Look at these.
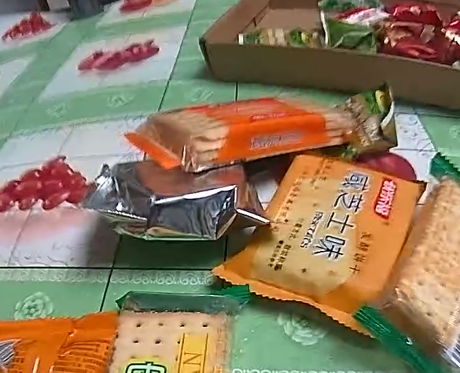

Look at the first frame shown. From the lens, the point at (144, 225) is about 17.9 centimeters away.
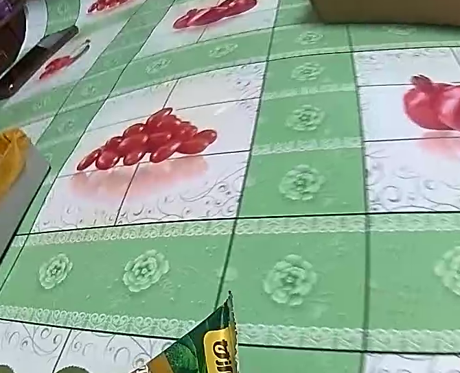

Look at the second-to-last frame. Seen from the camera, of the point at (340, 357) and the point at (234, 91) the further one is the point at (234, 91).
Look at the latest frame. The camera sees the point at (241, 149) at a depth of 22.1 centimeters.
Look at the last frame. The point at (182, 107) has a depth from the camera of 27.2 centimeters.
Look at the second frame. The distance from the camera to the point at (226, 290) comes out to 16.2 centimeters.
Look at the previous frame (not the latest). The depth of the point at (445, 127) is 27.4 centimeters.
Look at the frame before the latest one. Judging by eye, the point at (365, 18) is 37.1 centimeters from the camera.
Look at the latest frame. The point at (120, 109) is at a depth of 30.4 centimeters.
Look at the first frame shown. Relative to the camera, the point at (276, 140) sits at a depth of 21.8 centimeters.
